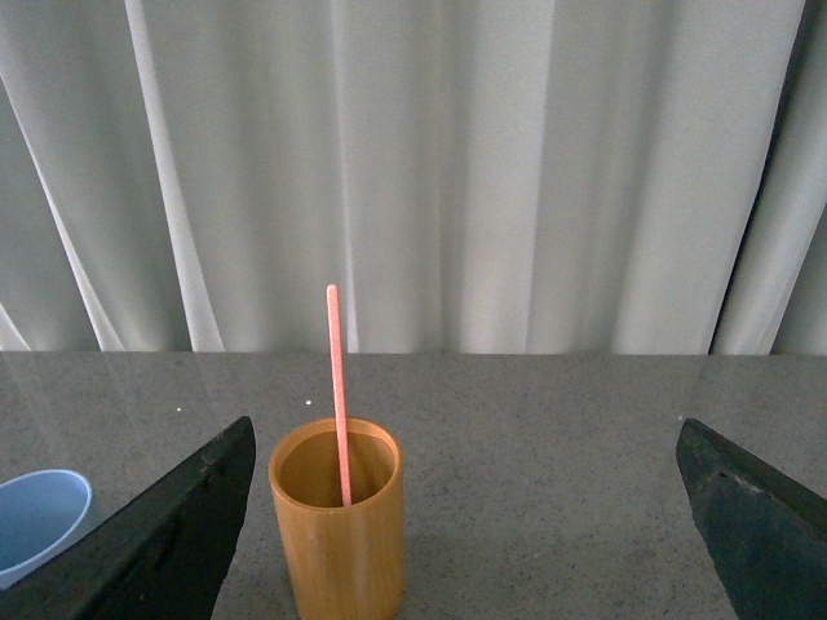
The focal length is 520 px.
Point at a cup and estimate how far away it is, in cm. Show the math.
Pixel: (343, 549)
Edge pixels: (278, 520), (402, 517)
Apparent span = √((402 − 278)² + (520 − 517)²) = 124 px
Actual span ≈ 7.4 cm
Distance from the camera = focal length × actual span / apparent span = 520 × 7.4 / 124 = 31.0 cm
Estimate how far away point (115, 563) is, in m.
0.063
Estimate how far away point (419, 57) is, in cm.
48.1
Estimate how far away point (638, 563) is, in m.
0.390
